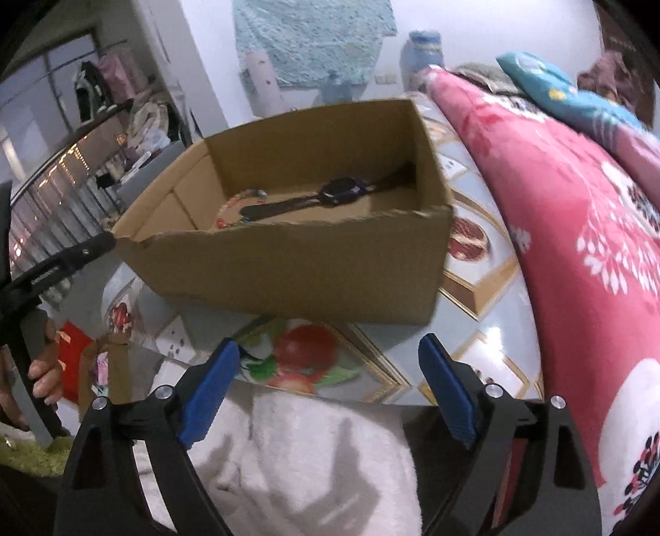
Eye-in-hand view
[request] I'd like the distance from the camera to the point at (201, 242).
[reply] Its depth is about 14.6 cm.
[request] the point at (335, 281) further from lens than the point at (483, 254)
[reply] No.
[request] How far from the camera would you say the point at (380, 187) is?
[reply] That's 30.5 cm.
[request] Depth difference? the point at (264, 272) vs. the point at (328, 257).
[reply] Estimated 2.4 cm.
